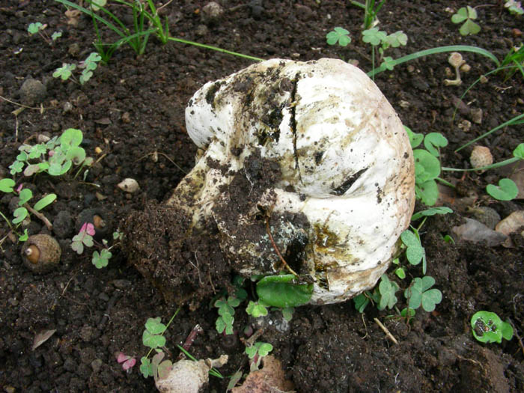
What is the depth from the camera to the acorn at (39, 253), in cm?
33.2
